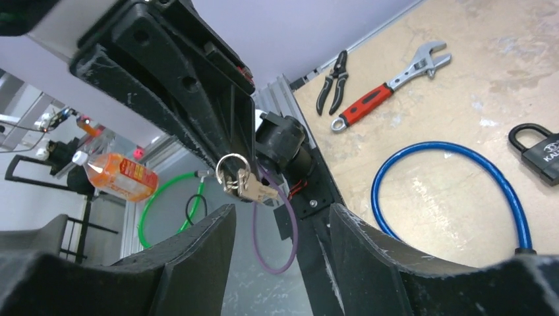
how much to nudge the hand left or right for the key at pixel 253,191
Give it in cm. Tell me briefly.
Looks like 1.8 centimeters left.

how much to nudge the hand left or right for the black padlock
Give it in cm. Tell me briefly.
Looks like 32.1 centimeters right.

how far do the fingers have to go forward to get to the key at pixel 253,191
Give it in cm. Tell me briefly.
Looks like 2.9 centimeters.

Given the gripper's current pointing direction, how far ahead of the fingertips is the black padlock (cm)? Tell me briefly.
That'd be 16.2 centimeters.

